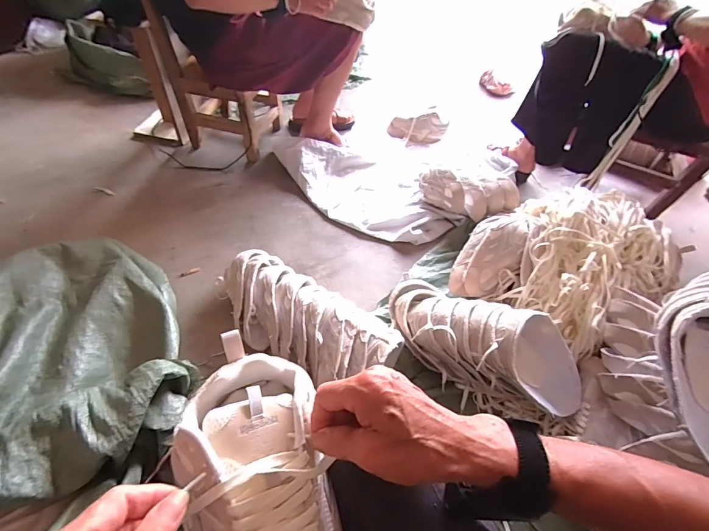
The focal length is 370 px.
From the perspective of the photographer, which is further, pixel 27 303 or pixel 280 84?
pixel 280 84

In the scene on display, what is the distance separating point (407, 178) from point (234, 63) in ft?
2.182

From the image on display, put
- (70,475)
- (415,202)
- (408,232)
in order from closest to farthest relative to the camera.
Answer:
1. (70,475)
2. (408,232)
3. (415,202)

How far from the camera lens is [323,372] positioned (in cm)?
78.1

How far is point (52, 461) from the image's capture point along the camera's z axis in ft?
1.859

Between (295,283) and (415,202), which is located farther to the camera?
(415,202)

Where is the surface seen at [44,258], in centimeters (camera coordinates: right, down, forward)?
(-68.8, -1.6, 82.5)

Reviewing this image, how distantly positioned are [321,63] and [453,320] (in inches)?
34.13

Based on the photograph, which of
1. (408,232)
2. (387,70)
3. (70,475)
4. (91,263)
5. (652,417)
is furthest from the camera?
(387,70)

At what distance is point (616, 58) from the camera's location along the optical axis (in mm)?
1049

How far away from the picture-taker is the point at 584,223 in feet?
2.805

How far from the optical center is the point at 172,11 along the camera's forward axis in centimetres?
105.6

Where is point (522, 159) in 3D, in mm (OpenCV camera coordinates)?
(634, -400, 1401)

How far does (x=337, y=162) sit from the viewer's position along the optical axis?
1343 millimetres

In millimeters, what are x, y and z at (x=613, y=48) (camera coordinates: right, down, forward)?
(732, -614, 1052)

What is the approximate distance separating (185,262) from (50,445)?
1.840 feet

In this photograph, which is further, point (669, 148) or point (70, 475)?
point (669, 148)

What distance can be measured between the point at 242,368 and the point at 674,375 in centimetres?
58.9

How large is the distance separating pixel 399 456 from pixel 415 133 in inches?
58.22

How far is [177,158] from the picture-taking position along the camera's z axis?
1.357 metres

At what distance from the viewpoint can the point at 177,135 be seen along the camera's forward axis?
140.2 cm

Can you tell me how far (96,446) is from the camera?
56.9 centimetres

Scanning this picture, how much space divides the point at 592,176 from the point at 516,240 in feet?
1.334
